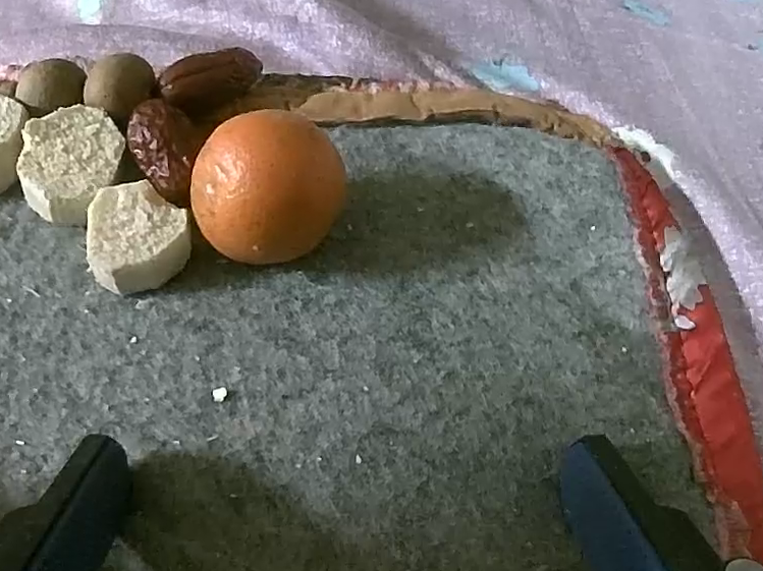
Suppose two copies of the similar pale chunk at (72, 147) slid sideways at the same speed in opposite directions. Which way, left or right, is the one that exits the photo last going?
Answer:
right
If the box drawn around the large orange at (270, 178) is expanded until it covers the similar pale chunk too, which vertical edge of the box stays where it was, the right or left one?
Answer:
right
